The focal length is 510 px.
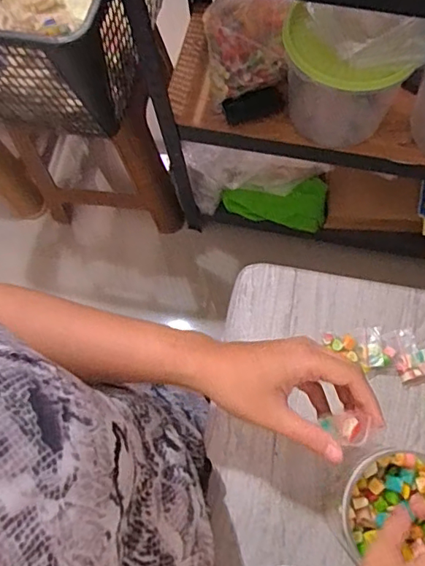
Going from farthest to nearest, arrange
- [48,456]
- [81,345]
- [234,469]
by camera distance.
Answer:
1. [234,469]
2. [81,345]
3. [48,456]

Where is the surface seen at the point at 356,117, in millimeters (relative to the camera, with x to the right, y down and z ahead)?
(276, -319, 922)

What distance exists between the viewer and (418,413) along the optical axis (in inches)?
19.51

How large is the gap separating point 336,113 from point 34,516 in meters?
0.866

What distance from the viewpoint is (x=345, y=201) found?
1.214 meters

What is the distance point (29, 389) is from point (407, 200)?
1.090 m

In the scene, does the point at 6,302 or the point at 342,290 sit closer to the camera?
the point at 6,302

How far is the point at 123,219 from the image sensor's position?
145.8 centimetres

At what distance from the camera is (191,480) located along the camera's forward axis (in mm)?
409

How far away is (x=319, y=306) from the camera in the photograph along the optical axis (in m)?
0.536

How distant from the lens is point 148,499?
0.359 metres

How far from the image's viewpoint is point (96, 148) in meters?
1.561

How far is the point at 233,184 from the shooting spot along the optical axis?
3.922 feet

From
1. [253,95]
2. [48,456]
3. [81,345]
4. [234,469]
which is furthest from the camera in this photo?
[253,95]

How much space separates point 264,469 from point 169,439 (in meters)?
0.128

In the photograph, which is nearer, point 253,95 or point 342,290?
point 342,290

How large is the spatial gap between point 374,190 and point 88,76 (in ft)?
2.330

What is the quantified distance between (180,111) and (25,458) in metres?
0.829

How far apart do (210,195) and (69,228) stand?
0.495m

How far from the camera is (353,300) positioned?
1.755 ft

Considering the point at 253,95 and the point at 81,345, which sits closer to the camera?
the point at 81,345

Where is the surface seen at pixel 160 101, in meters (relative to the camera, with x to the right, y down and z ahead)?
(-0.139, -0.513, 1.396)

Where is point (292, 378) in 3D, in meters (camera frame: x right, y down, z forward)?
(0.057, 0.064, 0.353)
